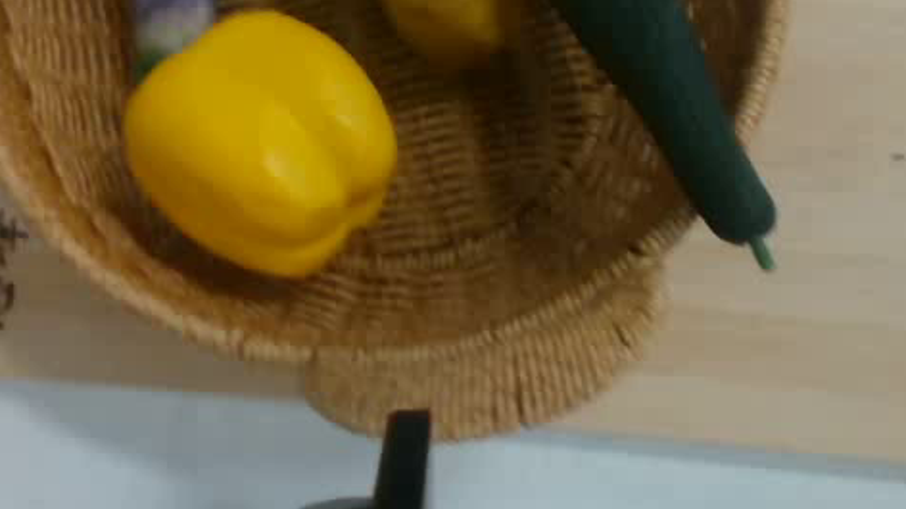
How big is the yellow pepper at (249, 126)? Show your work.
Real span ≈ 7.7 cm
Endpoints: (179, 51), (349, 234)
Span in the image = √((349 - 179)² + (234 - 51)²) = 250 px
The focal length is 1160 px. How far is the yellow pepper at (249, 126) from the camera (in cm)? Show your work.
Depth = focal length · real span / span in the image = 1160 · 7.7 / 250 = 35.7 cm
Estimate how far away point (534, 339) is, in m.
0.37
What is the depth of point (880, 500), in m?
0.39
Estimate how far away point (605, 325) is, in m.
0.38
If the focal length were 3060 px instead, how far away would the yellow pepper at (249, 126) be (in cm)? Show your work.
Depth = focal length · real span / span in the image = 3060 · 7.7 / 250 = 94.2 cm
